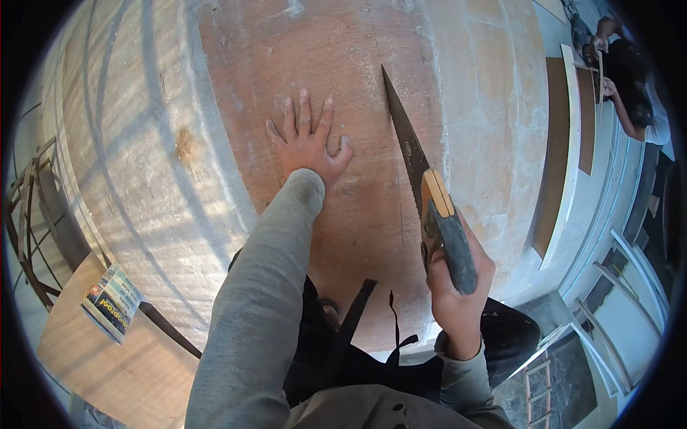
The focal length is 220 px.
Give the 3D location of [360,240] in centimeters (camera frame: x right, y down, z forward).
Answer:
(3.8, 5.0, 47.9)

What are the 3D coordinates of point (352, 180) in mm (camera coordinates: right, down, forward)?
(17, -69, 404)

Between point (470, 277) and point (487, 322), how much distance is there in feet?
1.169

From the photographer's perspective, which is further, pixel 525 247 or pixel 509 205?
pixel 525 247

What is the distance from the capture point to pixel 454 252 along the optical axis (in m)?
0.193

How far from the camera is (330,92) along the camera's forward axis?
0.315 meters

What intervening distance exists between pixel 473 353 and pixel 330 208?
356 mm

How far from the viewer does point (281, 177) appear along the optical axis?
0.405 m

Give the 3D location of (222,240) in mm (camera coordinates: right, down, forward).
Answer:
(-320, 61, 518)

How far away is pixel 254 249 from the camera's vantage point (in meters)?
0.214

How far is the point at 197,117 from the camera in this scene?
339mm

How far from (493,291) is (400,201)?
0.809 m

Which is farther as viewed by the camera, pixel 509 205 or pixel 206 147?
pixel 509 205

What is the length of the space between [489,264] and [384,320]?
539 mm

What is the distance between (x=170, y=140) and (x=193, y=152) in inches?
2.95

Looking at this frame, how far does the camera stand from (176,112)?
1.079 feet

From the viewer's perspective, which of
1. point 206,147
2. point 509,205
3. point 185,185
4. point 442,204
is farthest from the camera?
point 509,205

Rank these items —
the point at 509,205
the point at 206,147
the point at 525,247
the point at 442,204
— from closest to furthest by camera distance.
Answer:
the point at 442,204 → the point at 206,147 → the point at 509,205 → the point at 525,247

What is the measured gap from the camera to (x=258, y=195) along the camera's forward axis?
42.2 centimetres

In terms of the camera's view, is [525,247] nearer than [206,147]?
No

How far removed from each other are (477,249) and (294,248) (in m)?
0.200

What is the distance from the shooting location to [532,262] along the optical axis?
90.5 centimetres

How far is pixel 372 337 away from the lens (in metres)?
0.714
